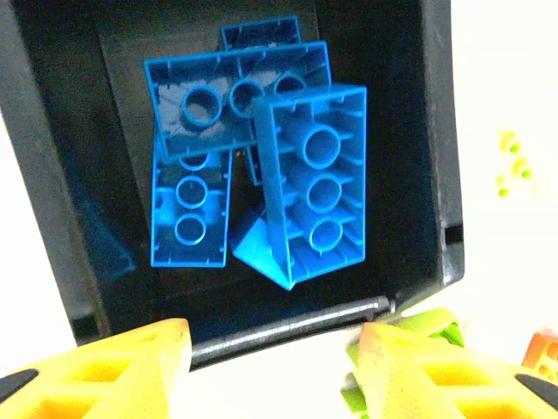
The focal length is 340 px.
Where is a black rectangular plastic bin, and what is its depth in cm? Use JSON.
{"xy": [78, 113], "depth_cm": 10.2}
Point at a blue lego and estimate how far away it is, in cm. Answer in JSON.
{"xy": [202, 93], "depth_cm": 12.3}
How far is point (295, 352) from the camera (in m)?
0.196
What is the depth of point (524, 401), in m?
0.056
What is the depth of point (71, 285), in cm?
8.8
